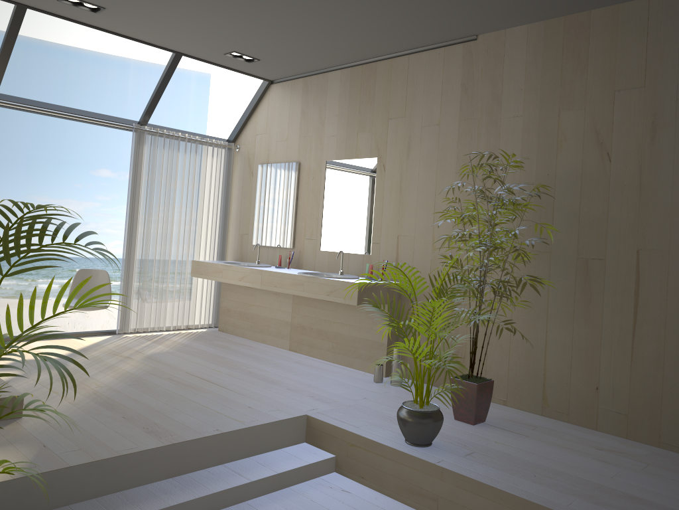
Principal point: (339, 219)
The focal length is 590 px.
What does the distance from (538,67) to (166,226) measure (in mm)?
3899

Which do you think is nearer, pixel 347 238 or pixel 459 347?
pixel 459 347

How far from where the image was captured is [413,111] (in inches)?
195

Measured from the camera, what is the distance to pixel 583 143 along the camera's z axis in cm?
393

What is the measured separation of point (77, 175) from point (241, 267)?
1117 centimetres

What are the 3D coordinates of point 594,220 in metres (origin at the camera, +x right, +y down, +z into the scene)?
(1.67, 0.00, 3.84)

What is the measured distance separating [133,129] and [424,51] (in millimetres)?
2928

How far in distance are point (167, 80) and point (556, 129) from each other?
3663 millimetres

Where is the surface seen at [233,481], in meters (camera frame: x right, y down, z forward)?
(-0.54, 1.34, 3.01)

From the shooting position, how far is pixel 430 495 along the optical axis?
298 centimetres

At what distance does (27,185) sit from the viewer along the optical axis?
14.4m

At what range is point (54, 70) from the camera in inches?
581

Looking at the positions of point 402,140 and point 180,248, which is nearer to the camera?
point 402,140

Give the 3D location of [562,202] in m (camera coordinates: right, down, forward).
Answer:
(1.52, -0.11, 4.00)

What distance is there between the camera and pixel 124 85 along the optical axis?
51.2 feet

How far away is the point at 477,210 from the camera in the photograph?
147 inches

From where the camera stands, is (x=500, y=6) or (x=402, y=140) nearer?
(x=500, y=6)

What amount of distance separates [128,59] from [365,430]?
14600 millimetres

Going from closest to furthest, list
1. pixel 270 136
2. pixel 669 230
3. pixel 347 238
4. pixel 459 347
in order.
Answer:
1. pixel 669 230
2. pixel 459 347
3. pixel 347 238
4. pixel 270 136

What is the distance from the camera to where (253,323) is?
605 centimetres

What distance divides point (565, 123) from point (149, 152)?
396cm

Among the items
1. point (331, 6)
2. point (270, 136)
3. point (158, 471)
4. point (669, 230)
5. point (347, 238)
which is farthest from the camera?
point (270, 136)

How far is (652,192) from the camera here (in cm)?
361
